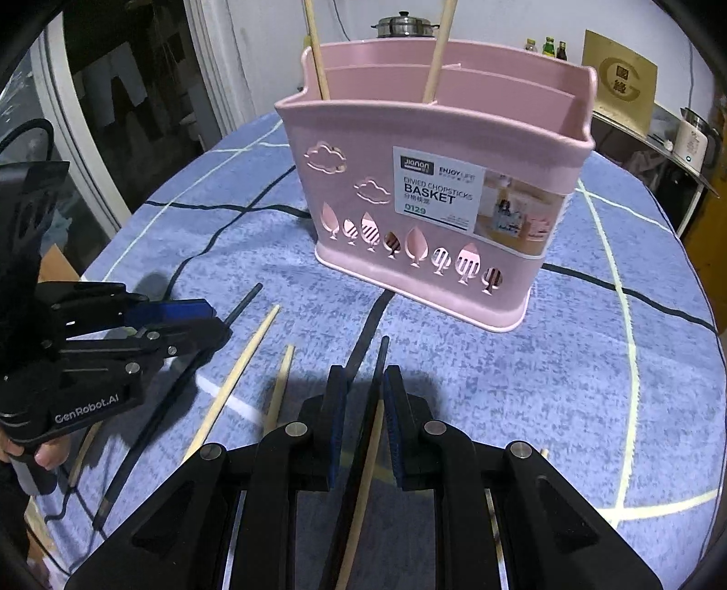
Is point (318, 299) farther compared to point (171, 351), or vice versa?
point (318, 299)

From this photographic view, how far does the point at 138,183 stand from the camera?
2.22m

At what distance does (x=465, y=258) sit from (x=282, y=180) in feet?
0.74

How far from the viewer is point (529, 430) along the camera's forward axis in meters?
0.11

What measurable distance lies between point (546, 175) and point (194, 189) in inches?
15.22

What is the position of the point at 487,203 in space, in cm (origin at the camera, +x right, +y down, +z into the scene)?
(4.8, -3.6, 9.9)

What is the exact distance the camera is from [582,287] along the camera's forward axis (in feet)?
0.50

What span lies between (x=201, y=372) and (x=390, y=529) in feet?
0.45

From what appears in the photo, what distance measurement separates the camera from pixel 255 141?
388 millimetres

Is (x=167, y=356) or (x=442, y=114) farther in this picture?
(x=167, y=356)

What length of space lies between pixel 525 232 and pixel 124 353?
0.18 metres

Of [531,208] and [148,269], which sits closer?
[531,208]

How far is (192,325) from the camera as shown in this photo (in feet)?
0.44

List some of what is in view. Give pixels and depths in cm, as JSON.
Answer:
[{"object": "wooden chopstick", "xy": [369, 455], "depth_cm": 11.2}]

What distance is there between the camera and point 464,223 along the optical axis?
0.369ft

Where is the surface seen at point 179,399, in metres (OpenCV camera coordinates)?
(-0.112, 0.062, 0.135)

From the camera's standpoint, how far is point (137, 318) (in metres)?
0.13

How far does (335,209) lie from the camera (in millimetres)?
152
